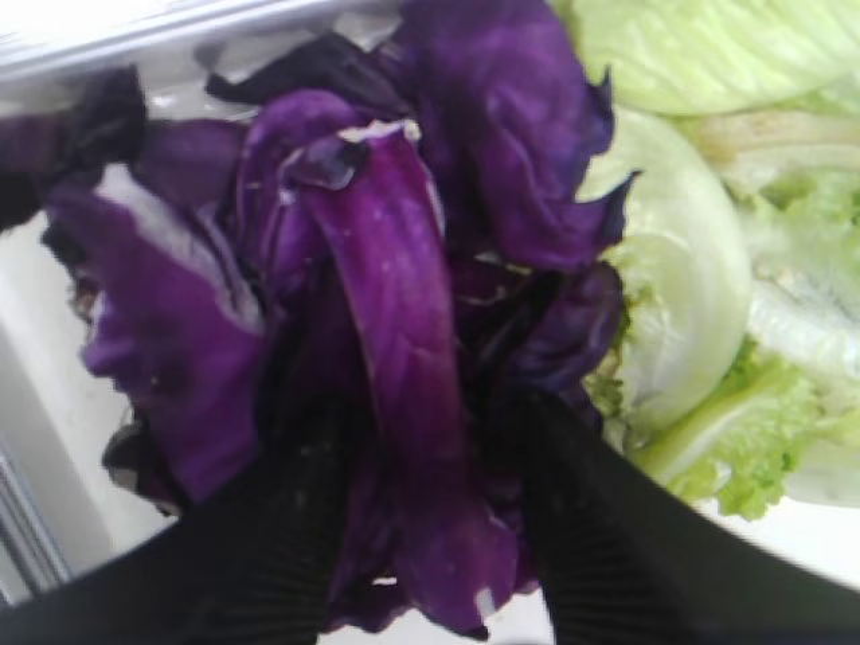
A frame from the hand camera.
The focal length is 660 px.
- jaws-to-cabbage at (405, 337) translation: left 0.5 centimetres / up 2.4 centimetres / back 0.5 centimetres
